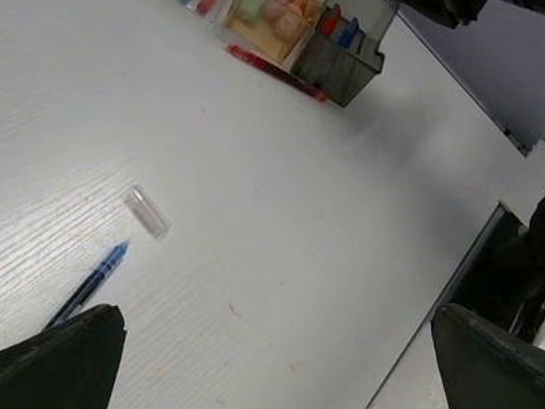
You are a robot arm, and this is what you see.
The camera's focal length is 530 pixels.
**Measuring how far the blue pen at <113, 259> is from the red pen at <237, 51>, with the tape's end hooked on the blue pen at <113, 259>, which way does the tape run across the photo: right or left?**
right

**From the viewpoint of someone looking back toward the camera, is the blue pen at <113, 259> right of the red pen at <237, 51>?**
yes

